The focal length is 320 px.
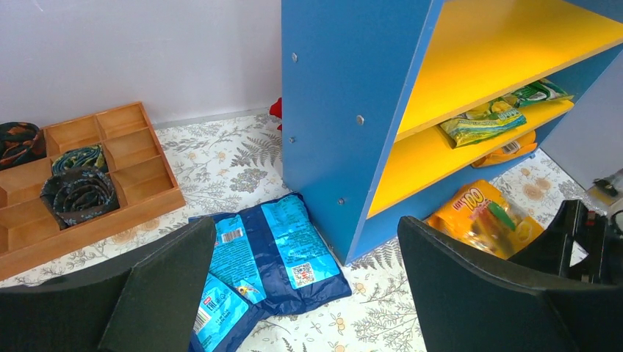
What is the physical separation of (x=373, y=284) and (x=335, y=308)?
0.231 feet

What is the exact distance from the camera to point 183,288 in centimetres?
11.0

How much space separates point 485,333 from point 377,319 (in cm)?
40.8

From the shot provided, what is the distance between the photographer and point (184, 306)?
11.1cm

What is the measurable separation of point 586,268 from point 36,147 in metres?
0.850

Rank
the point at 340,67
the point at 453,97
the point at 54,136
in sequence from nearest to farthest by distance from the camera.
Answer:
the point at 340,67 < the point at 453,97 < the point at 54,136

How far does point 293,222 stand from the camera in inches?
19.22

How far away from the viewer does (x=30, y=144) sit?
52.1 cm

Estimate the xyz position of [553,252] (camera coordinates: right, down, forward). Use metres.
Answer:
(0.291, 0.089, 0.378)

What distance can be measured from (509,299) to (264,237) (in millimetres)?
422

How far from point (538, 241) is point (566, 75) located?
1.172 ft

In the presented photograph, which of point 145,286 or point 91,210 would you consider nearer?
point 145,286

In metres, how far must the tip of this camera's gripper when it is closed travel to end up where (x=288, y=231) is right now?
0.336

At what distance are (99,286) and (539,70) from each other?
473mm

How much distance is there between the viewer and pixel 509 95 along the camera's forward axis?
537 millimetres

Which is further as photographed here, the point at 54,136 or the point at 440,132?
the point at 54,136

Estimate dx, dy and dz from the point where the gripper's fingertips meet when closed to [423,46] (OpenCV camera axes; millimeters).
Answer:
(79, -111, 69)

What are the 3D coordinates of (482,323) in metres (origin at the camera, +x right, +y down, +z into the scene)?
(0.042, 0.036, 0.078)

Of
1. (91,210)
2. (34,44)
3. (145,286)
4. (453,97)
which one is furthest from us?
(34,44)

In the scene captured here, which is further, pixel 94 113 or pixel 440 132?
pixel 94 113

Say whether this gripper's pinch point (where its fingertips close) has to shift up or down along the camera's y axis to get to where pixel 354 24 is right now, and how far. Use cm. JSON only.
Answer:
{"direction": "up", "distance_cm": 14.7}

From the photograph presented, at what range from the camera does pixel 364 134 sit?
309 millimetres

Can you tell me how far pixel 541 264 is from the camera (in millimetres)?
384

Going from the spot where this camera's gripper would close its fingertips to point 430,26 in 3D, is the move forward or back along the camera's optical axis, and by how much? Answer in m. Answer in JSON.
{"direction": "forward", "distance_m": 0.056}

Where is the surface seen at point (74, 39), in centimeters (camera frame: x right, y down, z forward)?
(-39.8, -23.4, 52.1)

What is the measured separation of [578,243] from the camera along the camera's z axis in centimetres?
37.3

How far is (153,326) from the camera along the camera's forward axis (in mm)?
90
